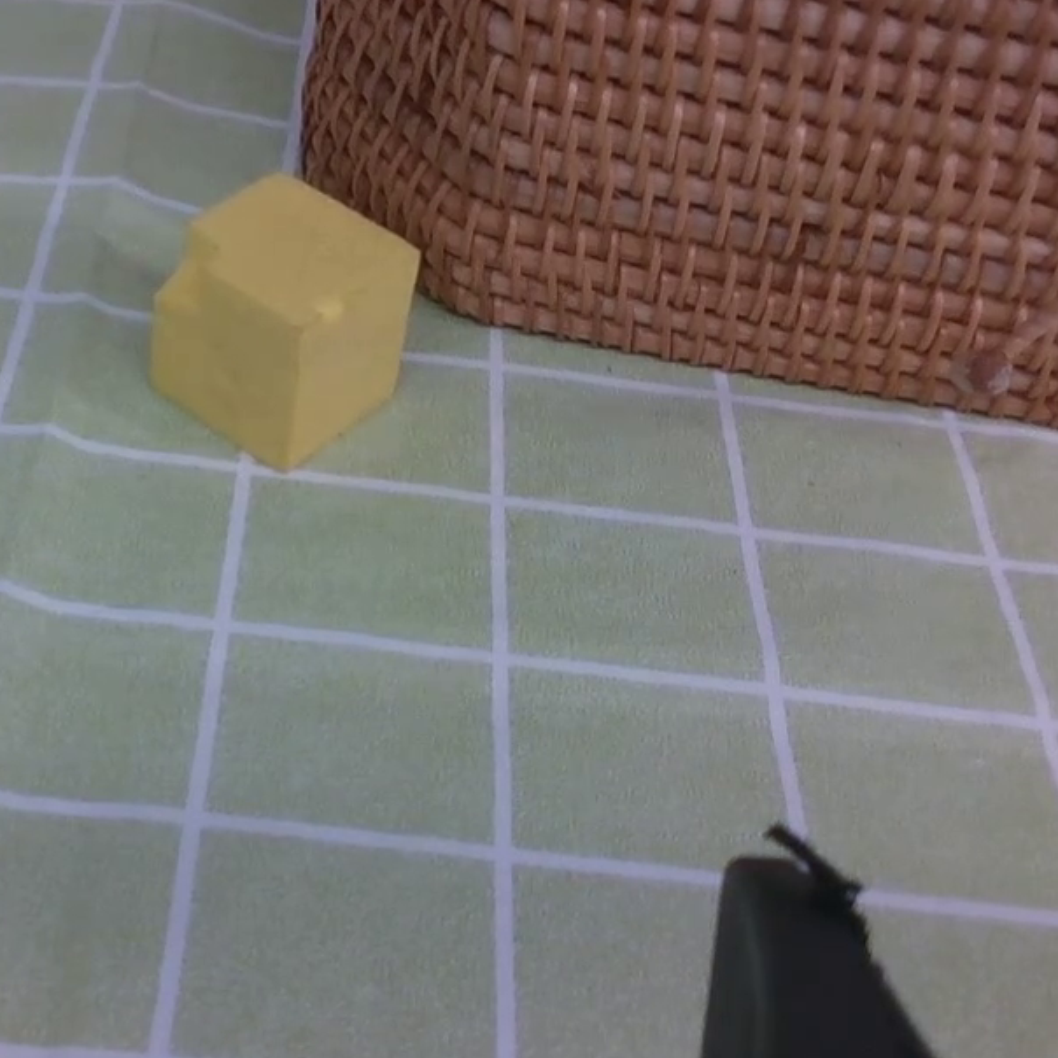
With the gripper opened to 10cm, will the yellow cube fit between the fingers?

Yes

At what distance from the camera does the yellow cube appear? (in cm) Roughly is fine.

28cm

